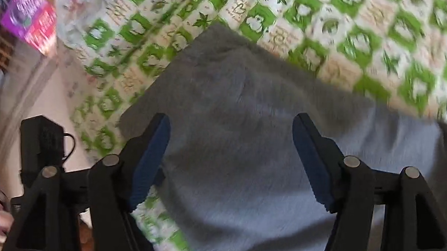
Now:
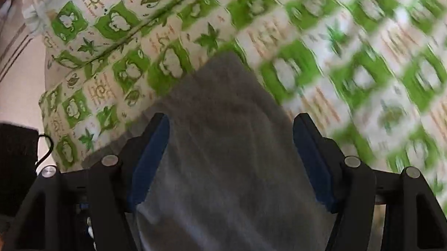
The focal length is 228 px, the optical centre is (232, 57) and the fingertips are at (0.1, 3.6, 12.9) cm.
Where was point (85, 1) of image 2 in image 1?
[111, 16]
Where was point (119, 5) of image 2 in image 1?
[136, 14]
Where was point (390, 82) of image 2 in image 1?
[322, 6]
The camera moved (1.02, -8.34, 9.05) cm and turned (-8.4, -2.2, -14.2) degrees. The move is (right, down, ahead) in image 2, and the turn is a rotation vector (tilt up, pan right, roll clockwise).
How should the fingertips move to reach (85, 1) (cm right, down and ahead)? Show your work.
In image 1: (111, 16)
Lens distortion: too large to triangulate
Estimated depth ≈ 18.6 cm
Right of the camera ≈ -14.5 cm
Down from the camera ≈ -5.5 cm
From the fingertips = (right, down, depth) - fingertips = (-14.5, -5.5, 18.6) - (0.1, 3.6, 12.9) = (-14.6, -9.1, 5.7) cm
Is that point where the fingertips would close? no
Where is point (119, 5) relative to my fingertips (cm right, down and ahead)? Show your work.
In image 1: (136, 14)
Lens distortion: large, but it has little effect on this depth
Corrected for the turn = (136, 14) rotated by (8.4, 2.2, 14.2) degrees = (160, -43)
Disparity in y = -43 - 5 = -48 px
Pixels from centre = -43 - 57 = -100 px
Depth = (focal length · move down - pixels from centre · move ahead) / disparity = (228 · (-8.34) - (-100) · 9.05) / (-48) = (-1901.52 - (-905)) / (-48) = -996.52 / (-48) = 20.8 cm
Right of the camera ≈ -11.5 cm
Down from the camera ≈ -5.3 cm
From the fingertips = (right, down, depth) - fingertips = (-11.5, -5.3, 20.8) - (0.1, 3.6, 12.9) = (-11.6, -8.9, 7.9) cm
Is that point where the fingertips would close? no
